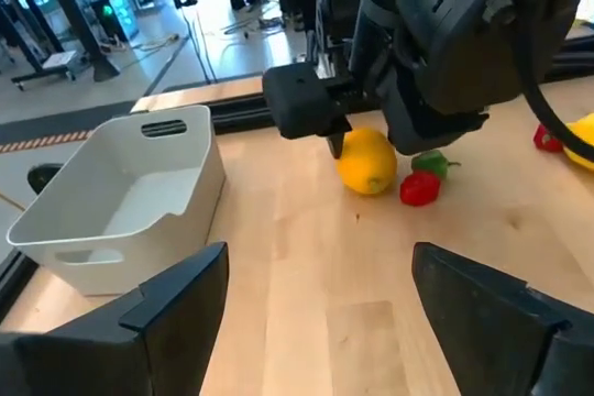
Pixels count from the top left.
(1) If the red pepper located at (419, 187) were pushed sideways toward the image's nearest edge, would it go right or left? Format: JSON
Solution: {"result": "right"}
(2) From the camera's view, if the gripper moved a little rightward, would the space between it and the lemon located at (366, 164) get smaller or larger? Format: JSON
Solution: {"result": "smaller"}
